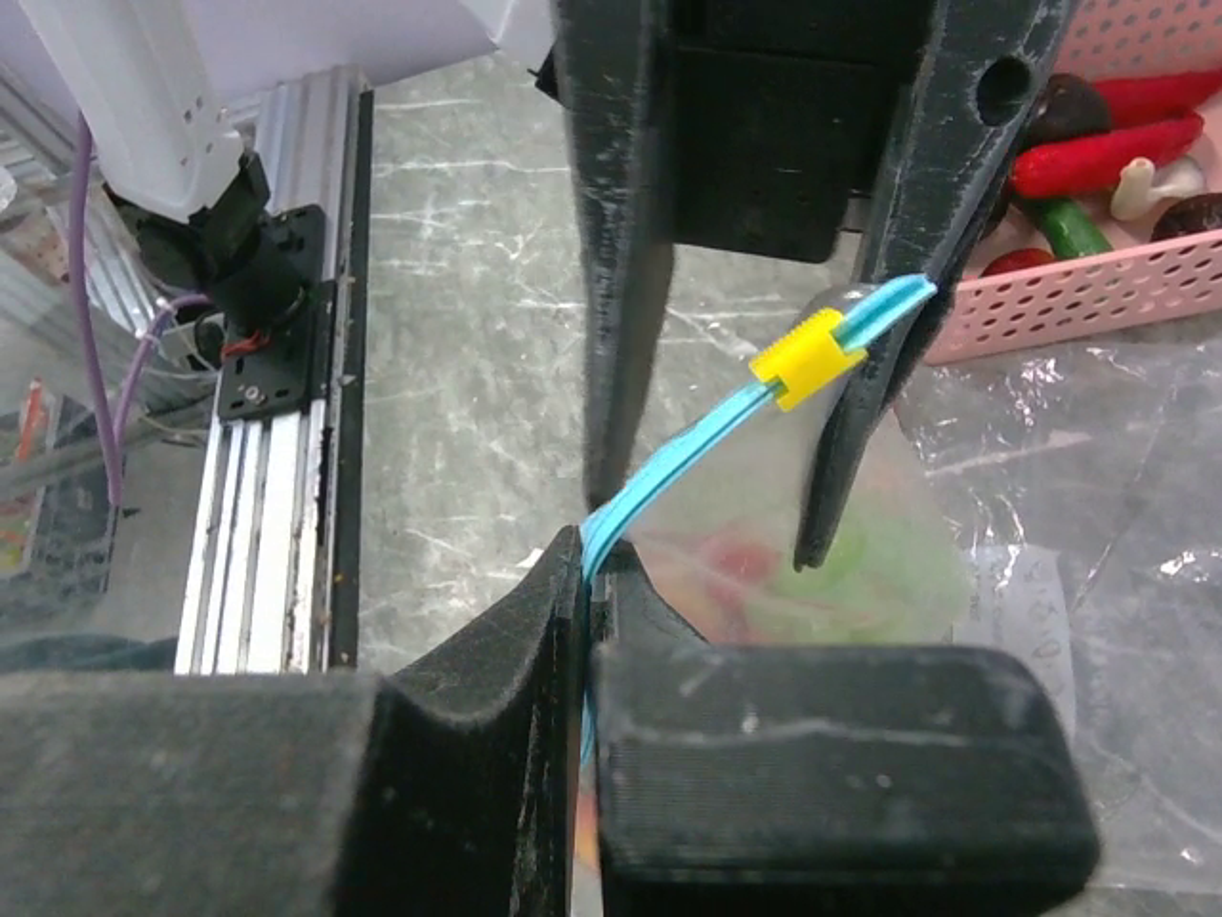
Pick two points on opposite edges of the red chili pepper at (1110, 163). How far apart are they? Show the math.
Actual span: about 2.9 cm
Endpoints: (1103, 134), (1115, 184)
Span in the image = sqrt((1115 - 1103)^2 + (184 - 134)^2) = 51 px
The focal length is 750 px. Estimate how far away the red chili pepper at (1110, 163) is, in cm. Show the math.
Distance = focal length * actual span / span in the image = 750 * 2.9 / 51 = 42.6 cm
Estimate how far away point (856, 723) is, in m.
0.038
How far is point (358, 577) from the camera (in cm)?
46.2
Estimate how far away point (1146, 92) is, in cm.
47.8
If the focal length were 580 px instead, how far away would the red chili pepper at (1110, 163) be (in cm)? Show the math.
Distance = focal length * actual span / span in the image = 580 * 2.9 / 51 = 33.0 cm
